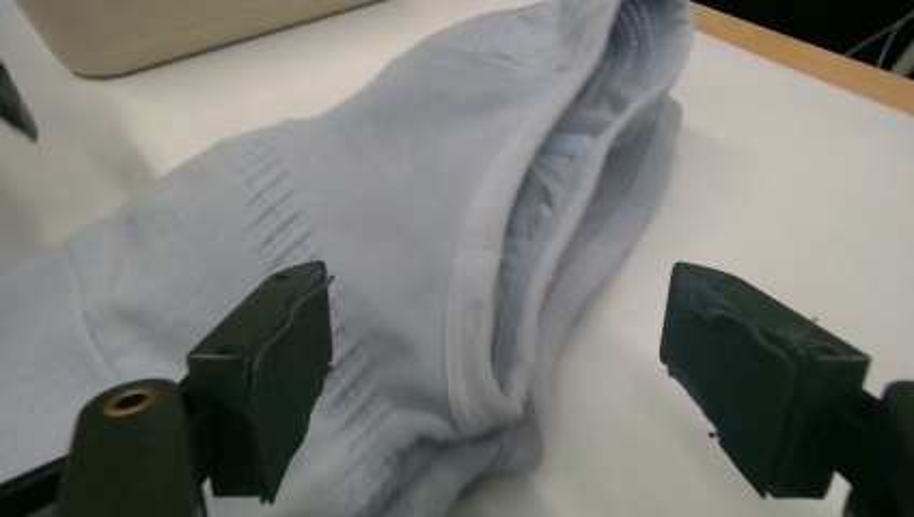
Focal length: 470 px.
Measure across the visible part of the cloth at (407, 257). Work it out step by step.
Actual size ≈ 22.5 cm
Opposite edges: (37, 257), (621, 257)
Apparent size = 621 − 37 = 584 px
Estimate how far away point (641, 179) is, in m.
0.216
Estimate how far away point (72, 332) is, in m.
0.153
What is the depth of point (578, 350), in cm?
16.5
